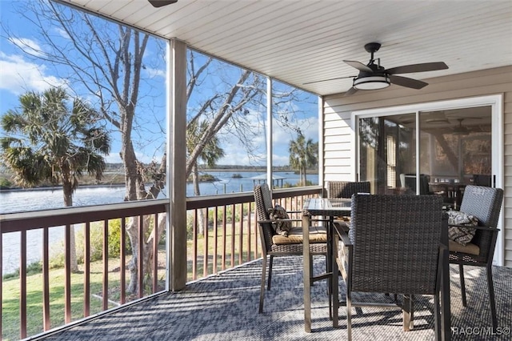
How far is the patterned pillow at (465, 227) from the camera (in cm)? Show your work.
Opposite edges: (463, 212), (463, 245)
True size ≈ 25.8 cm
Apparent size = 245 − 212 = 33 px
Focal length ≈ 320 px
Distance from the camera = focal length × true size / apparent size = 320 × 25.8 / 33 = 250.2 cm
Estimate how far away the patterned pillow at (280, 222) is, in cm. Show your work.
Opposite edges: (274, 206), (287, 236)
True size ≈ 29.6 cm
Apparent size = √((287 − 274)² + (236 − 206)²) = 33 px
Distance from the camera = focal length × true size / apparent size = 320 × 29.6 / 33 = 287.0 cm
